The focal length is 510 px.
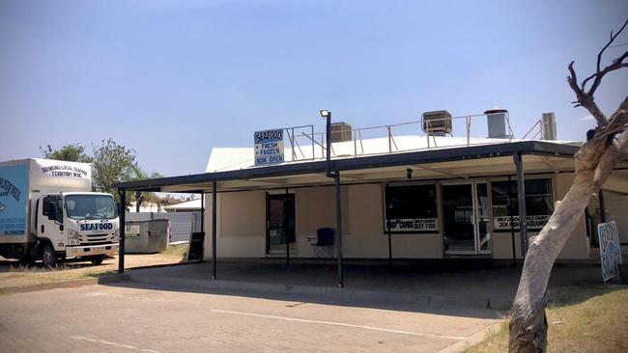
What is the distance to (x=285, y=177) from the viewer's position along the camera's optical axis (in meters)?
15.0

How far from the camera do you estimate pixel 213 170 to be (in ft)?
71.3

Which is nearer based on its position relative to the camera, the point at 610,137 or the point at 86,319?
the point at 610,137

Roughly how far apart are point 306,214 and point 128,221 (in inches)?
442

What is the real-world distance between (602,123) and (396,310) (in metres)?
5.57

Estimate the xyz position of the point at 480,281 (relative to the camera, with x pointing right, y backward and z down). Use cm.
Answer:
(386, -1174, 243)

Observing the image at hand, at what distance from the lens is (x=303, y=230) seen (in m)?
18.8

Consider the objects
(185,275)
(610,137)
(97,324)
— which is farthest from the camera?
(185,275)

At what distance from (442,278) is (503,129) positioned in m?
7.67

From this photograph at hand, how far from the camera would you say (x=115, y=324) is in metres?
8.47

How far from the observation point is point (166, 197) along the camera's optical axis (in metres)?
70.4

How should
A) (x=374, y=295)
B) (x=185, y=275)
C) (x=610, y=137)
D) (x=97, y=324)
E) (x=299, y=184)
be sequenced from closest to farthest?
(x=610, y=137), (x=97, y=324), (x=374, y=295), (x=185, y=275), (x=299, y=184)

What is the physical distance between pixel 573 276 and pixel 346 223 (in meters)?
7.84

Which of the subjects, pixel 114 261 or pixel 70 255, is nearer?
pixel 70 255

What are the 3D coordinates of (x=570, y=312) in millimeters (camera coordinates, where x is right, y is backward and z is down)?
(3900, -7711, 2064)

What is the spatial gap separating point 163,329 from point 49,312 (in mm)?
3261

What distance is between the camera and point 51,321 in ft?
28.7

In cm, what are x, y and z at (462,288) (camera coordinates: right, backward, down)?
(316, -1082, 240)

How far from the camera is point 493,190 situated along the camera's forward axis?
15.6 m

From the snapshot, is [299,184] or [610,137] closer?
[610,137]

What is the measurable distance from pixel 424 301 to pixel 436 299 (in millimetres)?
244

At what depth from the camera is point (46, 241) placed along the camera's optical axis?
710 inches

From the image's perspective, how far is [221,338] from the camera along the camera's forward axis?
24.1 feet
